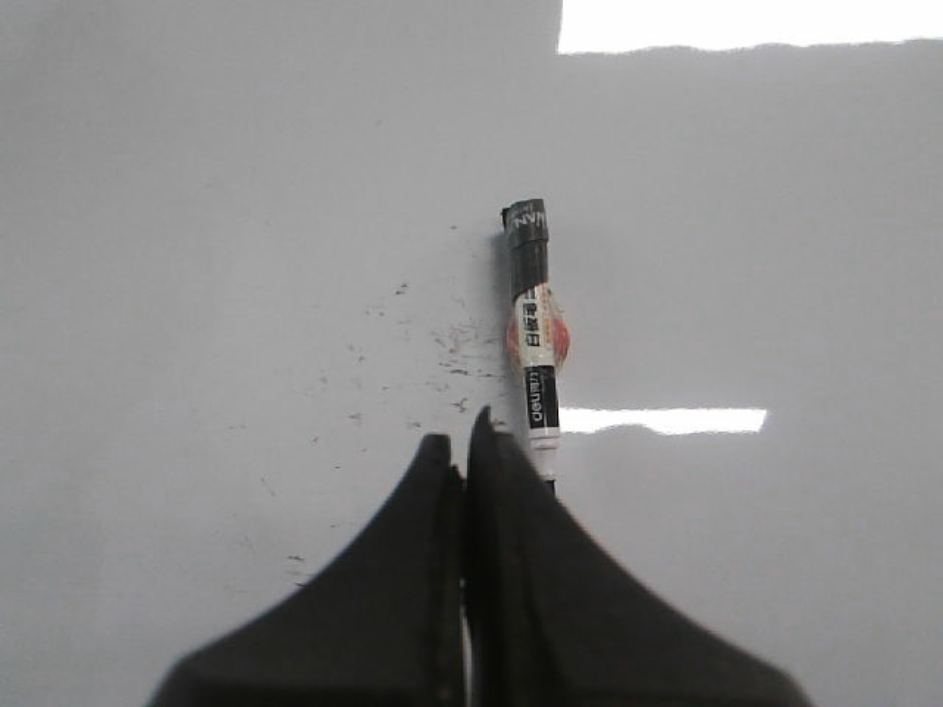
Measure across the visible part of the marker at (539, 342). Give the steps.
Real size ≈ 2.8 cm
Endpoints: (509, 344), (567, 341)
Size in the image = √((567 - 509)² + (344 - 341)²) = 58 px
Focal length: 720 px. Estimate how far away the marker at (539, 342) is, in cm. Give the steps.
Distance from the camera = focal length × real size / size in the image = 720 × 2.8 / 58 = 34.8 cm
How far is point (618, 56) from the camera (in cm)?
37.9
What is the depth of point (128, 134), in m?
0.375
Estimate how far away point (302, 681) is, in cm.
5.1
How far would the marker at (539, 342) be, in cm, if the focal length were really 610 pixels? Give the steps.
Distance from the camera = focal length × real size / size in the image = 610 × 2.8 / 58 = 29.4 cm
